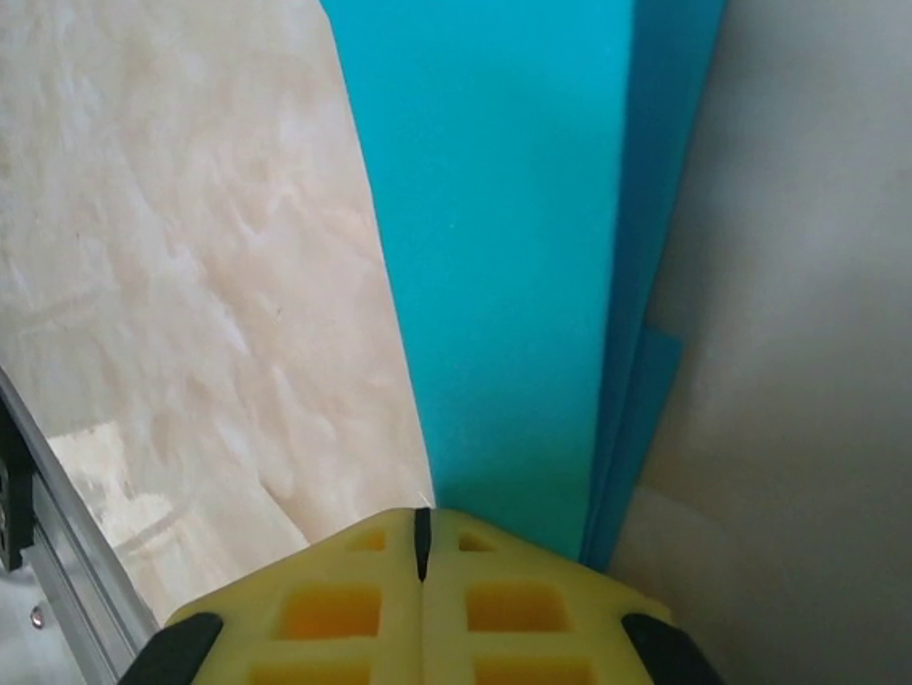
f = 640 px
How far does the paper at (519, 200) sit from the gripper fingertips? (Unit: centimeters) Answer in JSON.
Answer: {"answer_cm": 5}
